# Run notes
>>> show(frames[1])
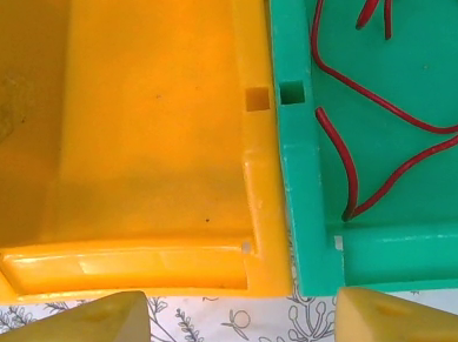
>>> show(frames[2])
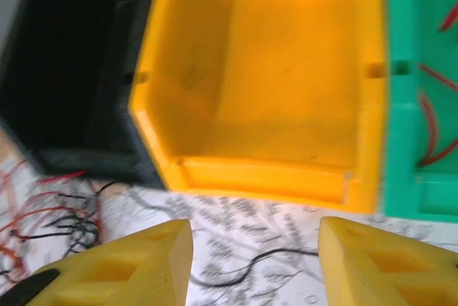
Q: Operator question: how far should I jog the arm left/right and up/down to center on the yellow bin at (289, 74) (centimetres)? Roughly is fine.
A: 3 cm right and 0 cm up
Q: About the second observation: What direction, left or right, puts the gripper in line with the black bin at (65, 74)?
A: Left
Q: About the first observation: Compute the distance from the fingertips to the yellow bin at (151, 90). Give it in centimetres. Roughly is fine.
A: About 14 cm
